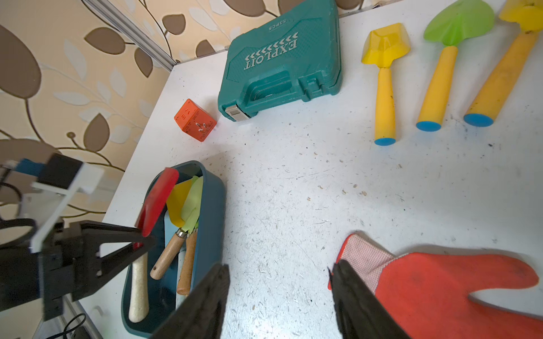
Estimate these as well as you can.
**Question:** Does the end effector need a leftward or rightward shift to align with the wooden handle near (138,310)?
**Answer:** Left.

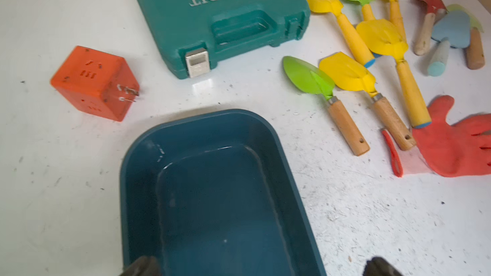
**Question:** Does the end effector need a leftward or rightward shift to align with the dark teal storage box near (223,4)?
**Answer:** Left.

